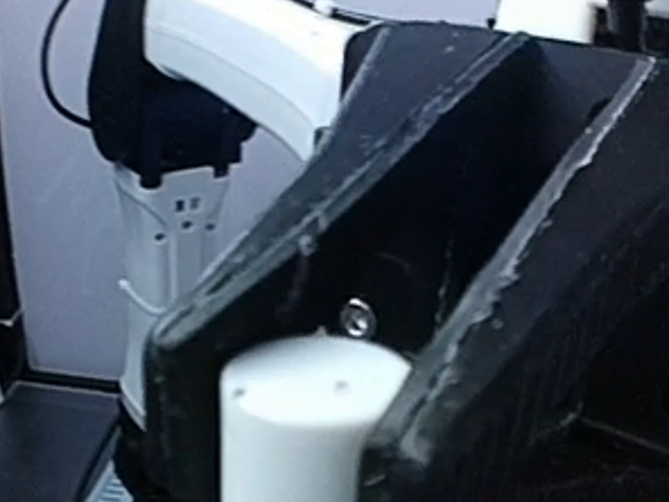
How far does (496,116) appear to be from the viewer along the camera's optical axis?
0.317 ft

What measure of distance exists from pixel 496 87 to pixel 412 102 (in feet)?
0.044

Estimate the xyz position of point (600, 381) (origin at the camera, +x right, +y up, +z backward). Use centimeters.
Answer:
(3.7, -1.7, -10.2)

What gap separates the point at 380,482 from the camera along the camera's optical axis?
60 millimetres

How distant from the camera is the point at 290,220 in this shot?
7.2 cm

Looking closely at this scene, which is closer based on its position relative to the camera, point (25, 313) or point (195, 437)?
point (195, 437)

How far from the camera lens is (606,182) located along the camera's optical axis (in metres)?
0.079

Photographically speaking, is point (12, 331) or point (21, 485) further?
point (12, 331)

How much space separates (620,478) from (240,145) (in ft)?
1.292

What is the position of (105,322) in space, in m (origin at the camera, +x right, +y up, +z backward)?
(-0.247, -0.074, -0.807)

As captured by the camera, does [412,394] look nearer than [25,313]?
Yes

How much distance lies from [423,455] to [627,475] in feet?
0.170

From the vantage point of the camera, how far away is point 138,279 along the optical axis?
49.2cm

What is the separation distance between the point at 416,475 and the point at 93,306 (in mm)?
788

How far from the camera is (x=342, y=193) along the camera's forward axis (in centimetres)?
7.5

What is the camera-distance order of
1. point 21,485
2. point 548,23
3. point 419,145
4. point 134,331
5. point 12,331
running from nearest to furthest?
point 419,145
point 548,23
point 134,331
point 21,485
point 12,331

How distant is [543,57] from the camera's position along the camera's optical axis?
10.4 cm

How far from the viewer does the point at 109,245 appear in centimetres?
77.3

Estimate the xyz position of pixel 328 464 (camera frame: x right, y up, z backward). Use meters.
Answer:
(0.000, -0.017, -0.059)

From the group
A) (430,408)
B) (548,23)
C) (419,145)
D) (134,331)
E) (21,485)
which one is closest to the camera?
(430,408)

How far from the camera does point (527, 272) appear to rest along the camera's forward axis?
71mm

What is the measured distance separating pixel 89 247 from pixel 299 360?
0.753 meters
